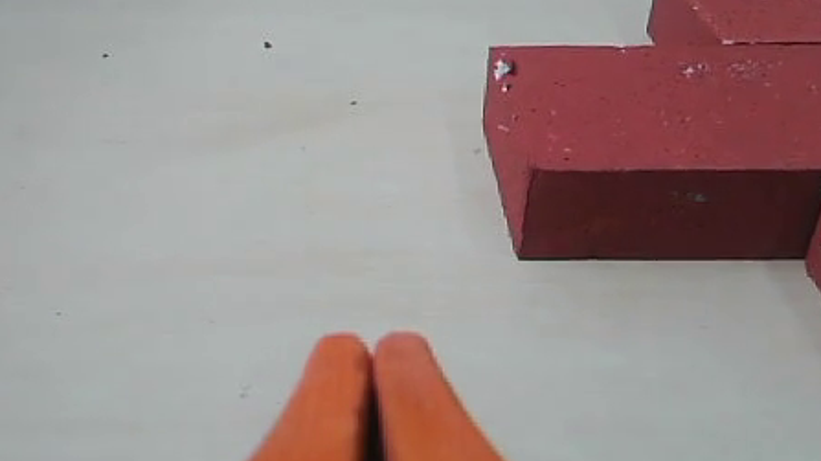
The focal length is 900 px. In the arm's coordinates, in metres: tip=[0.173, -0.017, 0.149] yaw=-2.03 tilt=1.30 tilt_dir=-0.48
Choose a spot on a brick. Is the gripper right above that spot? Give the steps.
Brick: pixel (634, 151)
Where the gripper would land: below the image
Gap right in the image ≈ 0.125 m
Gap up in the image ≈ 0.245 m
Image right, in the arm's axes = (cos(yaw), sin(yaw)) = (cos(-2.03), sin(-2.03)) = (-0.443, -0.896)
Image up, in the arm's axes = (-sin(yaw), cos(yaw)) = (0.896, -0.443)
Move = gap right × image right + gap up × image up = 0.125 × (-0.443, -0.896) + 0.245 × (0.896, -0.443) = (0.164, -0.221) m
Target = tip + move = (0.173, -0.017) + (0.164, -0.221) = (0.337, -0.238) m
Length of the move = √(0.164² + (-0.221)²) = 0.275 m
Lined up (within 0.02 m)? 0.275 ≥ 0.02, so no
